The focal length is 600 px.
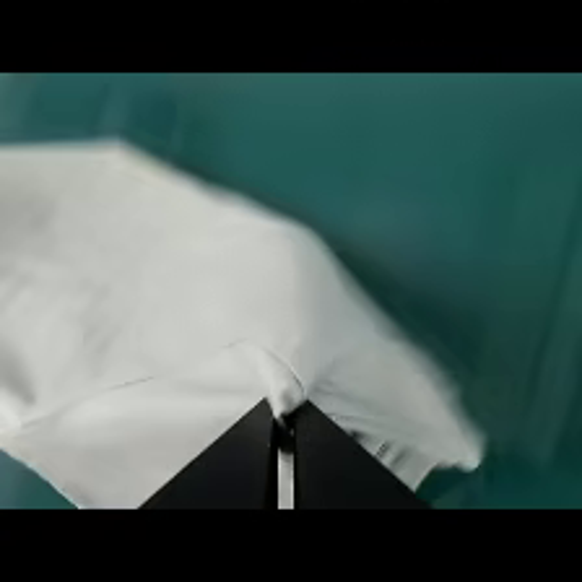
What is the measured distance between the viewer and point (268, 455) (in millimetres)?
129

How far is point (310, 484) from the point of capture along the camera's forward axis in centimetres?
11.3

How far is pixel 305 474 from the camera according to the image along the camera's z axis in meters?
0.119

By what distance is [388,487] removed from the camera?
0.362 feet

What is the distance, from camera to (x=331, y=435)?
13.6cm

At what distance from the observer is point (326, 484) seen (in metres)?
0.112
